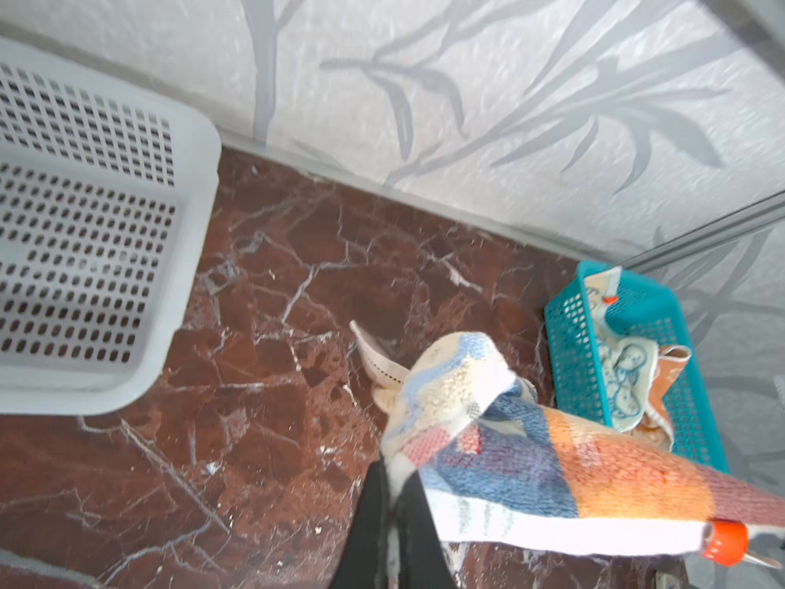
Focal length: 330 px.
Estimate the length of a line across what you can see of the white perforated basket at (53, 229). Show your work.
Actual span ~ 28.1 cm
Edge pixels: (73, 62), (73, 415)
Apparent span = 415 - 62 = 353 px
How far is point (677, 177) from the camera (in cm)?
53.8
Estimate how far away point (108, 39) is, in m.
0.364
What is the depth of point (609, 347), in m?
0.567
